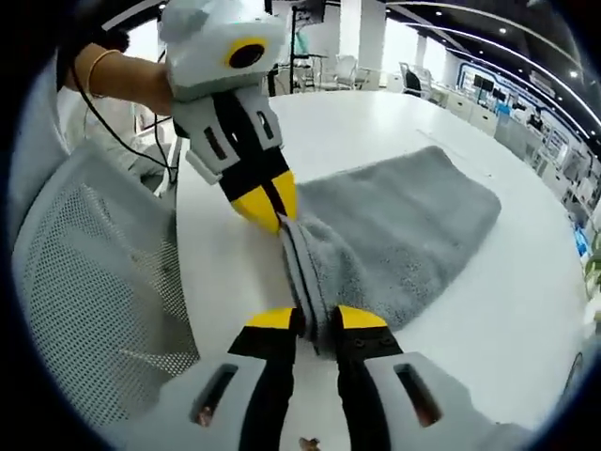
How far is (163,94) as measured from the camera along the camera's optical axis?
0.098m

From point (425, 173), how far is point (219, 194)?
0.981 ft

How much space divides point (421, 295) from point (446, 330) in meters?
0.047

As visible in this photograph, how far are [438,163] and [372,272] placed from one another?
24.1cm

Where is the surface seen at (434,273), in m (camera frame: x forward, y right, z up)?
(0.155, 0.115, -0.050)

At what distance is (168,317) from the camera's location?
13.1cm

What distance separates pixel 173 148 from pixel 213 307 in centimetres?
43.8

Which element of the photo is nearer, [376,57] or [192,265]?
[192,265]

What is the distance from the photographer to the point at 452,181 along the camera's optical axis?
254 millimetres

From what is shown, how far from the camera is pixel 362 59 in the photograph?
3.145 m

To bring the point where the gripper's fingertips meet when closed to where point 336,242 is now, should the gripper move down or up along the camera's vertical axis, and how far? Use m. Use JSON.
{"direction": "up", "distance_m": 0.037}

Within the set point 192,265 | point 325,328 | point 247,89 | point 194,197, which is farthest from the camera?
point 194,197

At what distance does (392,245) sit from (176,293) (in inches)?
8.40

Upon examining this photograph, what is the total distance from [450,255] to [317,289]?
0.479ft

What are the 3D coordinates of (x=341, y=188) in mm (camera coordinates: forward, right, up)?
(229, 36, 36)

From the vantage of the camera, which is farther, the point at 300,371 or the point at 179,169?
the point at 179,169

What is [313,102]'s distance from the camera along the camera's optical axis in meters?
0.548

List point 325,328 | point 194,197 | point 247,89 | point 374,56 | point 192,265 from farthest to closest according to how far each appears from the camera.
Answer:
point 374,56
point 194,197
point 192,265
point 247,89
point 325,328

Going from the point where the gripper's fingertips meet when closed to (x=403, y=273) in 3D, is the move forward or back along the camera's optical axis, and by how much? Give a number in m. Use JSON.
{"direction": "forward", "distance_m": 0.028}

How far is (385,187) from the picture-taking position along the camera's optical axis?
9.35 inches

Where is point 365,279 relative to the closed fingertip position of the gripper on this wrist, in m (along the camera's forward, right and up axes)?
(0.021, 0.033, 0.008)

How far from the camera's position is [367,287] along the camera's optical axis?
14.6 centimetres

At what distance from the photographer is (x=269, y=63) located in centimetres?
10.9

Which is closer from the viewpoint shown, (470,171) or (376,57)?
(470,171)

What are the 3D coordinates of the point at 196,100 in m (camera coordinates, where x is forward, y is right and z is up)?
(0.107, -0.082, 0.086)

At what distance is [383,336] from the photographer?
71mm

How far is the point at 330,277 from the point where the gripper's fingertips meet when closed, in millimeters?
17
